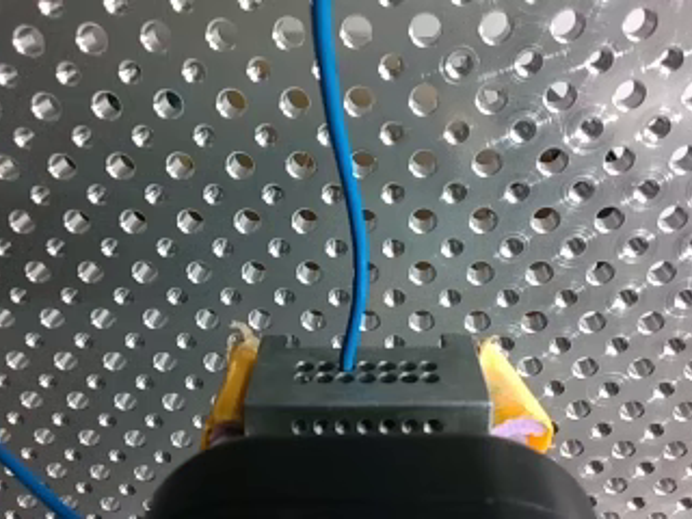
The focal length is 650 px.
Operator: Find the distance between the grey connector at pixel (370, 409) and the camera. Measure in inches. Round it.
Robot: 4
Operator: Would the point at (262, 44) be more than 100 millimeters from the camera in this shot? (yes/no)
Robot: yes
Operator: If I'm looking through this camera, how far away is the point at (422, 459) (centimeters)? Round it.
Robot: 8
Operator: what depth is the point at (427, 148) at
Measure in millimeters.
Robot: 207
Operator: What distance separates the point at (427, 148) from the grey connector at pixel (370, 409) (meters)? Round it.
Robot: 0.12
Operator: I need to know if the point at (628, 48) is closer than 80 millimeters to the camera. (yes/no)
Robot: no
